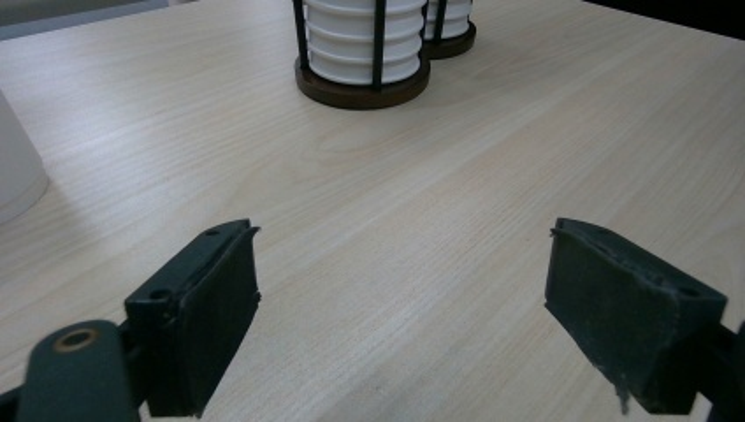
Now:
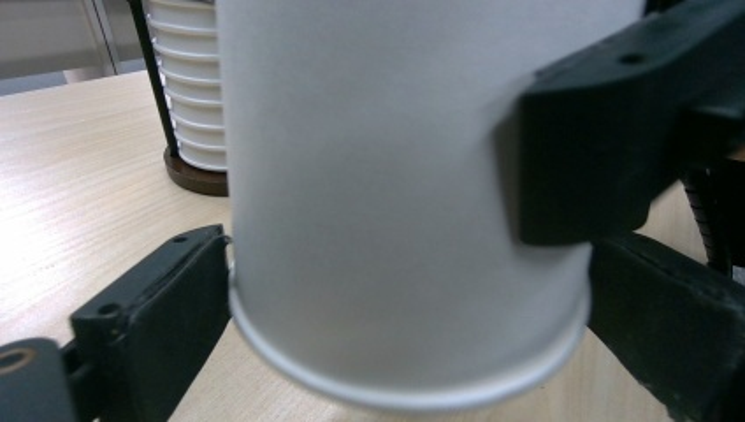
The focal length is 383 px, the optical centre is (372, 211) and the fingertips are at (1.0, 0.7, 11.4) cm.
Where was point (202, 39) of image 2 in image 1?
out of view
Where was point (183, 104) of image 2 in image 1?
[320, 12]
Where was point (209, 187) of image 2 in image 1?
[341, 99]
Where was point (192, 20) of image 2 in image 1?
out of view
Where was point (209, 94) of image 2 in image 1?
[351, 1]
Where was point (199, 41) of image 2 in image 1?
out of view
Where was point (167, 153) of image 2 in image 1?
[297, 65]
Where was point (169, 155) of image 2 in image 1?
[299, 67]
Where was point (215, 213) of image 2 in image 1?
[346, 125]
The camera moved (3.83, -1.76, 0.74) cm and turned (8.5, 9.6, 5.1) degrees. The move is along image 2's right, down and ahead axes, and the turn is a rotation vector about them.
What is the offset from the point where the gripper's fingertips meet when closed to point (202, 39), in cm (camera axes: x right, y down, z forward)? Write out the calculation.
In image 1: out of view, so can't triangulate
Depth ≈ 21.6 cm
Right of the camera ≈ -9.7 cm
Down from the camera ≈ -9.8 cm
From the fingertips = (right, down, depth) − fingertips = (-9.7, -9.8, 21.6) − (1.0, 0.7, 11.4) = (-10.7, -10.5, 10.2) cm
If I closed now, would that point be between the fingertips? no
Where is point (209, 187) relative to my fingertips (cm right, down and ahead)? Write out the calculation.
In image 1: (341, 99)
Lens distortion: small
With the camera's turn undone = (341, 99) rotated by (-8.5, -9.6, -5.1) degrees = (269, 162)
Disparity in x = 269 − 209 = 60 px
Pixels from centre = 269 − 372 = -103 px
Depth = (focal length × move right − pixels from centre × move ahead) / disparity = (383 × 3.83 − (-103) × 0.74) / 60 = (1466.89 − (-76.22)) / 60 = 1543.11 / 60 = 25.7 cm
Right of the camera = (x − centre x) × depth / focal length = (209 − 372) × 25.7 / 383 = -10.9 cm
Down from the camera = (y − centre y) × depth / focal length = (187 − 211) × 25.7 / 383 = -1.6 cm
From the fingertips = (right, down, depth) − fingertips = (-10.9, -1.6, 25.7) − (1.0, 0.7, 11.4) = (-11.9, -2.3, 14.3) cm
If I closed now, would that point be between the fingertips? no
